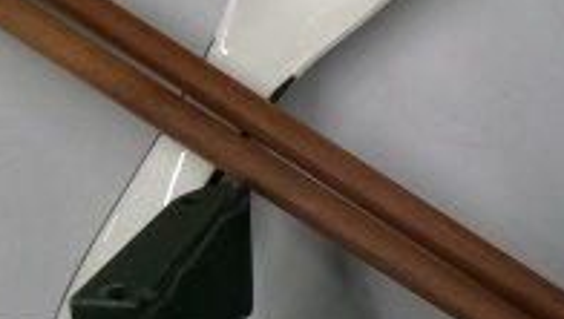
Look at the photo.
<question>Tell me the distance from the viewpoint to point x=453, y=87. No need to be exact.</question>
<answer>About 5 inches</answer>
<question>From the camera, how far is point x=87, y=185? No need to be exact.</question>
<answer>About 5 inches</answer>
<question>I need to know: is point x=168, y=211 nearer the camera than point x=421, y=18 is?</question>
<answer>Yes</answer>
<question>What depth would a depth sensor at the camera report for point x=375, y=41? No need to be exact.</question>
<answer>About 5 inches</answer>
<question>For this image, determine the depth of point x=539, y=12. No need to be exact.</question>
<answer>About 5 inches</answer>
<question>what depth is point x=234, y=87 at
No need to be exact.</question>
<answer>About 4 inches</answer>
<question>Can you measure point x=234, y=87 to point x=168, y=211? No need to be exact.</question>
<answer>About 1 inch</answer>
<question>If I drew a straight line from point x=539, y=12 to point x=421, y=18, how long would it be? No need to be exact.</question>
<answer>About 1 inch</answer>
